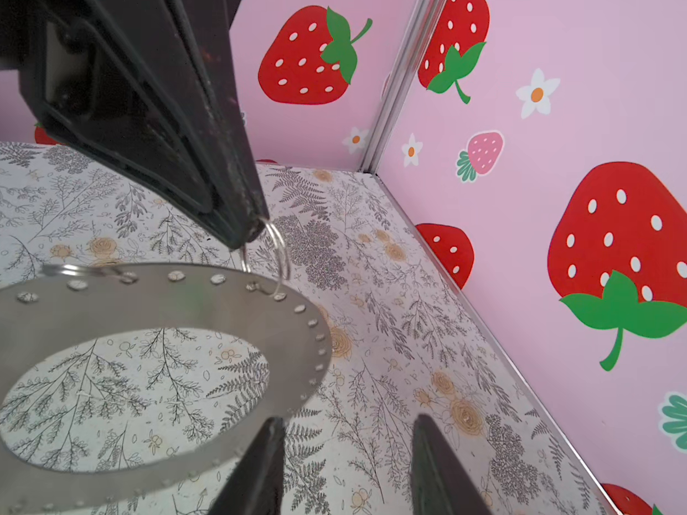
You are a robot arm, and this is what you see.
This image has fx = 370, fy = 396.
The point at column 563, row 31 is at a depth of 46.6 centimeters.
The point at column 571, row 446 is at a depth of 47.1 centimeters.
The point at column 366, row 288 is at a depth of 53.7 centimeters.
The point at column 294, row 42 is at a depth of 62.2 centimeters.
